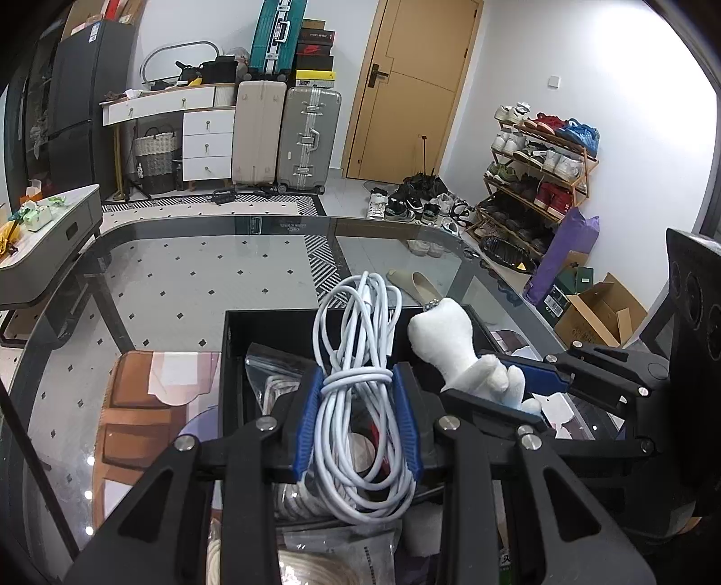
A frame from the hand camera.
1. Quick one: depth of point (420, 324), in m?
I'd estimate 0.152 m.
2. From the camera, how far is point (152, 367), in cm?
I'd say 17.8 cm.
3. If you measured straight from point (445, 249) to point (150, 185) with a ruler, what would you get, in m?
I get 1.982 m.
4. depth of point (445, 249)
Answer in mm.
Roughly 524 mm from the viewpoint.
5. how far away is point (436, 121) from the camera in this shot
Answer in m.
Approximately 2.047 m.
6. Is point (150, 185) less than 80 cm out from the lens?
No.
